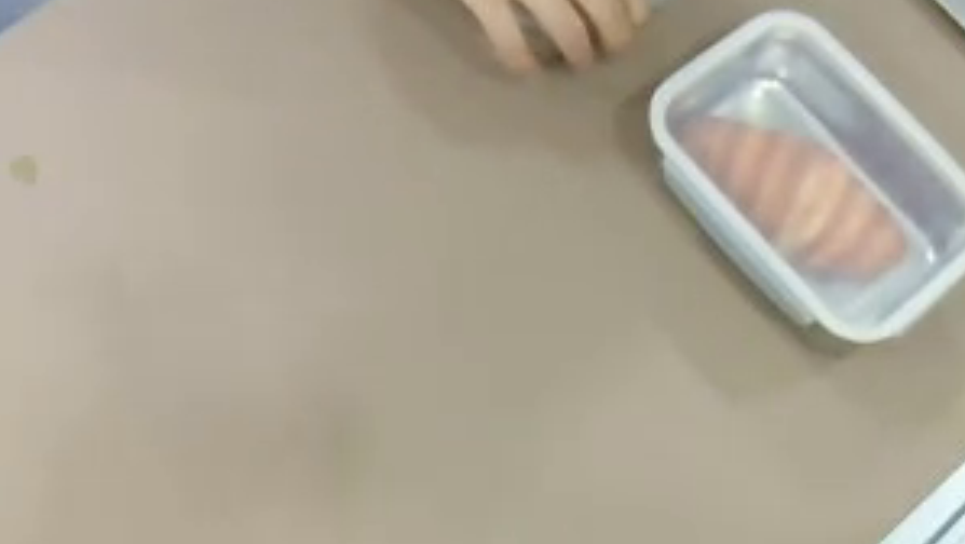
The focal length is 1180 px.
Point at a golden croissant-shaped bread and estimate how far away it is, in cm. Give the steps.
Location: (804, 199)
Edge pixels: (724, 120), (877, 273)
Apparent span = √((877 - 724)² + (273 - 120)²) = 216 px
Actual span ≈ 13.1 cm
Depth = focal length · actual span / apparent span = 1180 · 13.1 / 216 = 71.6 cm
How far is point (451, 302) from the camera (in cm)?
66.5
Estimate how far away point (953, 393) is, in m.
0.671
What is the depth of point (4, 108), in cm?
68.0
